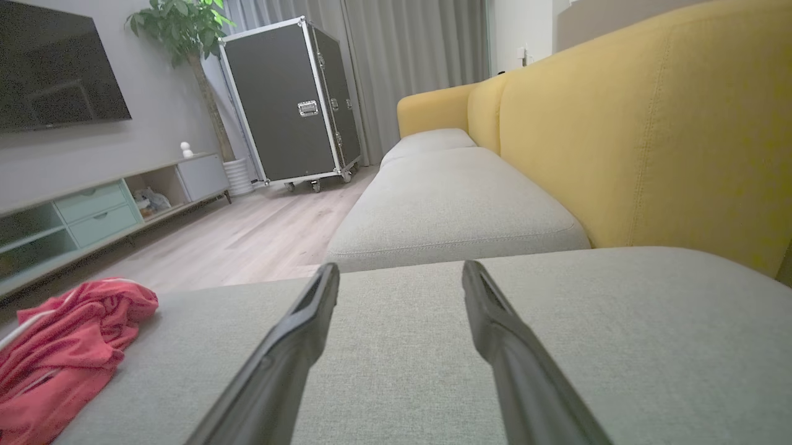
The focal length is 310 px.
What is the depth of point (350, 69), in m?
3.21
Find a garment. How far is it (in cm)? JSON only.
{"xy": [68, 334], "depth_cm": 32.7}
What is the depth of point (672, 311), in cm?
29.0
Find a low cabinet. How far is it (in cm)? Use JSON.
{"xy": [93, 209], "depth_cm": 172.1}
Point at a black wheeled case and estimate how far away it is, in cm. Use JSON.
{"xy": [291, 105], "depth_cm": 239.9}
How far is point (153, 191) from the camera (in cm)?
231.9
